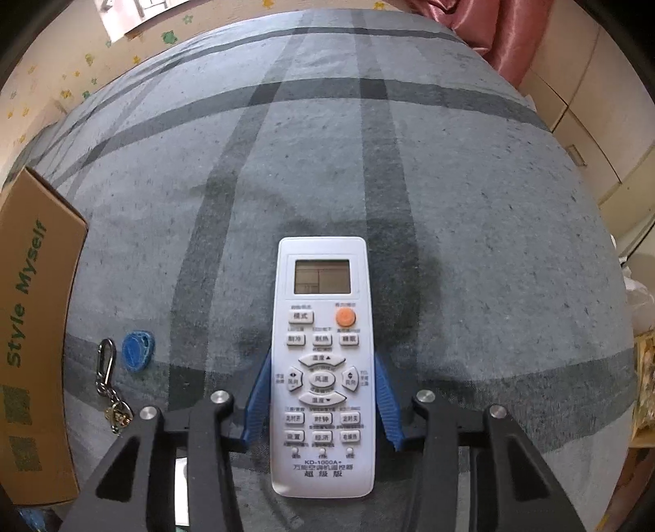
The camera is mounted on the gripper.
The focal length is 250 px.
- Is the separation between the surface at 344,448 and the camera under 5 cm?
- No.
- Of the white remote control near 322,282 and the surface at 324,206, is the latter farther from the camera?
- Yes.
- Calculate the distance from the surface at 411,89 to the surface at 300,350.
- I get 0.29 m.
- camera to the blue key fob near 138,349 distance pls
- I'd estimate 0.13 m.
